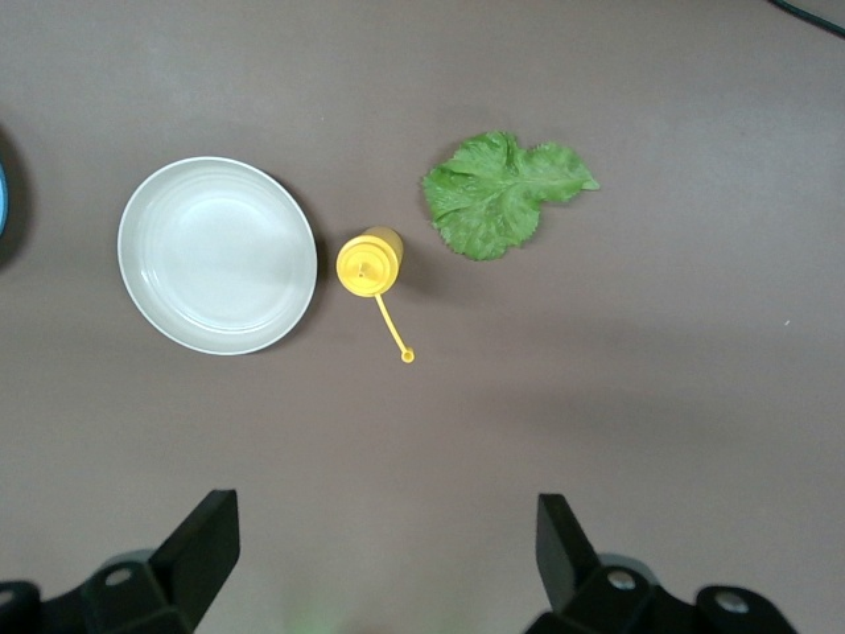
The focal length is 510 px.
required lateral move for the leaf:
right
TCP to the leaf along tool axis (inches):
14.2
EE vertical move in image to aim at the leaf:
up
